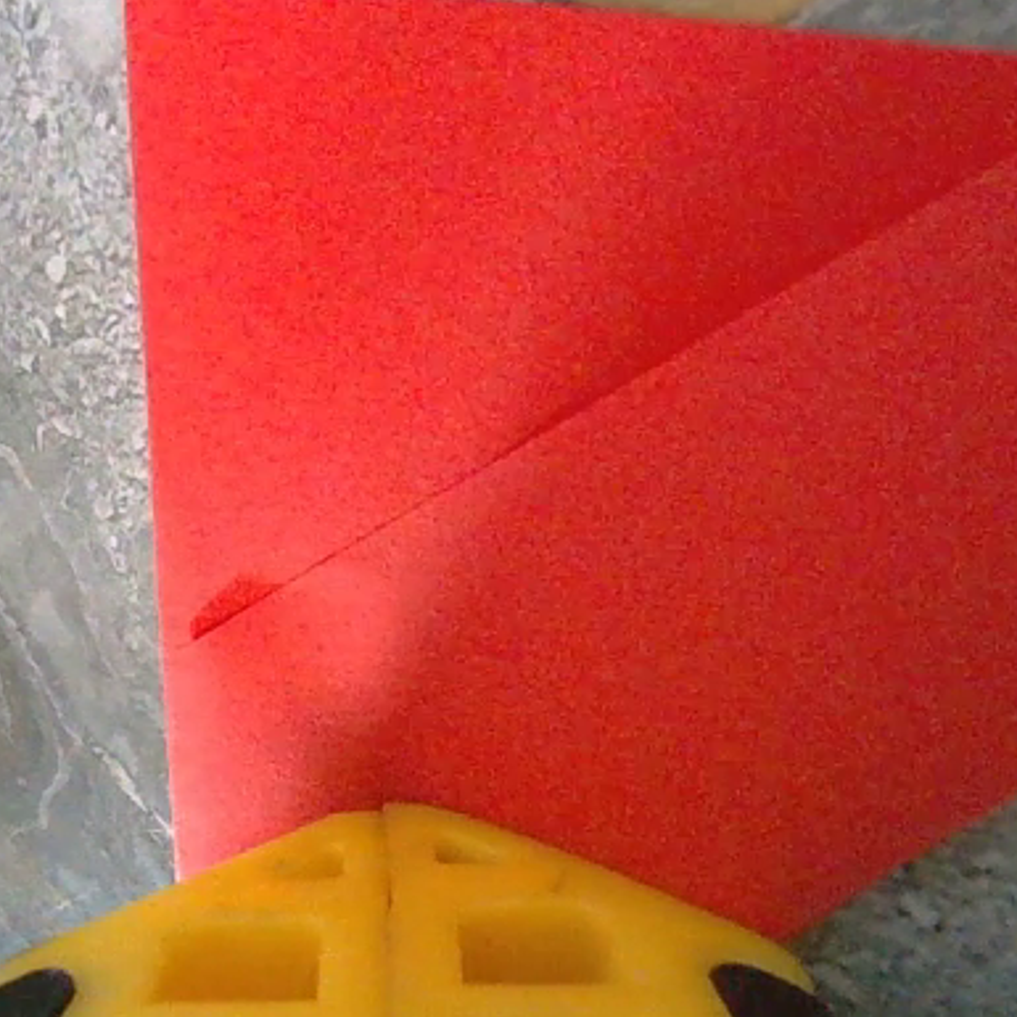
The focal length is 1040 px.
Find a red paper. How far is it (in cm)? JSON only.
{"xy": [740, 622], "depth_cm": 6.4}
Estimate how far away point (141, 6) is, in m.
0.080
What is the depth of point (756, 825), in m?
0.067
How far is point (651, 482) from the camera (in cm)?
6.5
